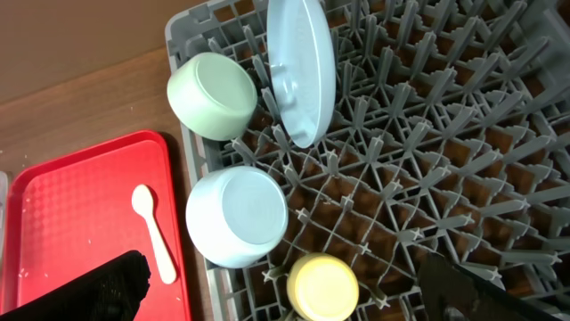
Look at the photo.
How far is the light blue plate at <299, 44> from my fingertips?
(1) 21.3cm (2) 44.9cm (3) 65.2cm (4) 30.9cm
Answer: 4
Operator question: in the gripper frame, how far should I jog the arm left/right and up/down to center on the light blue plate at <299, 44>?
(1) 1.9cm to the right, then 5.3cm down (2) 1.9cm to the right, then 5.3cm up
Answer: 2
